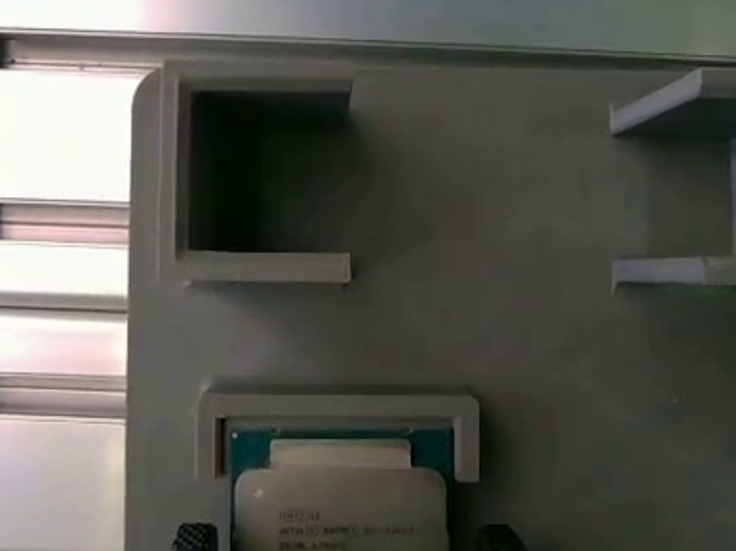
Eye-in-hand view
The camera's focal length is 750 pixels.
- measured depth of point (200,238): 13.6 centimeters.
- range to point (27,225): 17.2 centimeters.
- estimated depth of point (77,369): 17.1 centimeters.
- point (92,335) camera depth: 17.1 centimeters.
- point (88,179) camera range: 16.9 centimeters.
